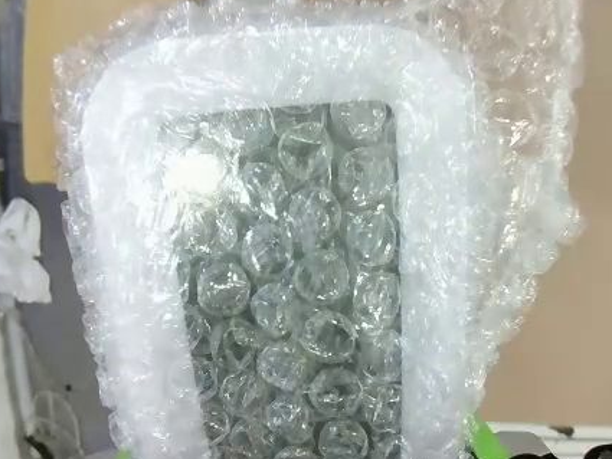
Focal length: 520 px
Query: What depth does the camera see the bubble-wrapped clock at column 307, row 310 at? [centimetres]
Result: About 8.7 cm from the camera.
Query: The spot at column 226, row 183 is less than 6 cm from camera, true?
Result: No
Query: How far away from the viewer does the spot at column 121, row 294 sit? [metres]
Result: That's 0.084 m.
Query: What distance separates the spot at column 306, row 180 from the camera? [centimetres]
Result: 8.3 cm from the camera.
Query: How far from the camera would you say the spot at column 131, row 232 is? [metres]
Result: Close to 0.082 m.
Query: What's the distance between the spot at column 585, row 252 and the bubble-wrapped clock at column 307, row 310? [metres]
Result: approx 0.480 m
